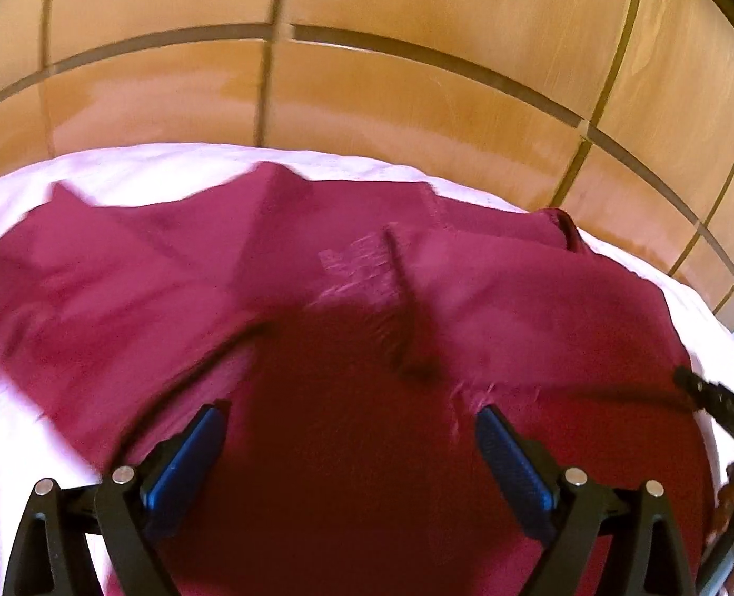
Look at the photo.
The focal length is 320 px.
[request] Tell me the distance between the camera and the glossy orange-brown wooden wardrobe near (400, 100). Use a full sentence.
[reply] The camera is separated from the glossy orange-brown wooden wardrobe near (400, 100) by 12.5 inches.
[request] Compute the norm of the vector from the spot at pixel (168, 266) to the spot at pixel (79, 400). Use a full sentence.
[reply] Going straight from the spot at pixel (168, 266) to the spot at pixel (79, 400) covers 3.2 inches.
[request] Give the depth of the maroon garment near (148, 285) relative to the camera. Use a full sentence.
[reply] The camera sees the maroon garment near (148, 285) at a depth of 5.2 inches.
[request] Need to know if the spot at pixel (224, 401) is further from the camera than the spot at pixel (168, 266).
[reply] no
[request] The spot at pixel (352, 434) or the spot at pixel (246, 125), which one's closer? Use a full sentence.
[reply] Weighing the spot at pixel (246, 125) against the spot at pixel (352, 434) for camera distance, the nearer is the spot at pixel (352, 434).
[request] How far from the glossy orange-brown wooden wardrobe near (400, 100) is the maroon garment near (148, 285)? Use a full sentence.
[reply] The glossy orange-brown wooden wardrobe near (400, 100) lies at a distance from the maroon garment near (148, 285) of about 12.7 inches.
